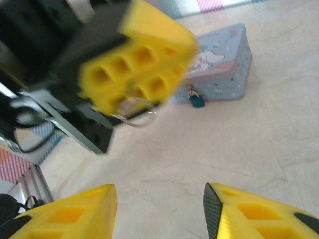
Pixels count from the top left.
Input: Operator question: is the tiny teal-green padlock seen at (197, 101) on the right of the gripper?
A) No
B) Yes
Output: B)
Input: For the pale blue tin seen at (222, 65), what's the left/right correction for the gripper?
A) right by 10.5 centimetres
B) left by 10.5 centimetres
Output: A)
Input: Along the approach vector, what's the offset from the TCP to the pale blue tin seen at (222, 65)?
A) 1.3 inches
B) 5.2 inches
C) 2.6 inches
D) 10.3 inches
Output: D)
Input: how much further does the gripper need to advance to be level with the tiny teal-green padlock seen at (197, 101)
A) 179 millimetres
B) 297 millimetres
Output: B)
